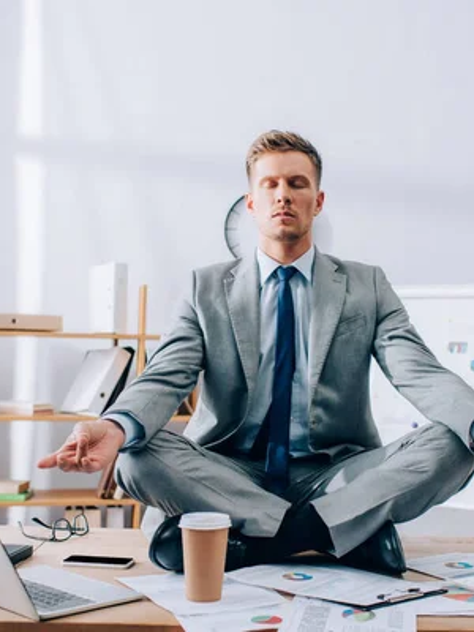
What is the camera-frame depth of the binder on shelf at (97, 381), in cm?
294.1
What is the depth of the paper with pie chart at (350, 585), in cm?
145.3
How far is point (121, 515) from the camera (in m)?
2.932
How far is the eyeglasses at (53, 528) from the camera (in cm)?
190.5
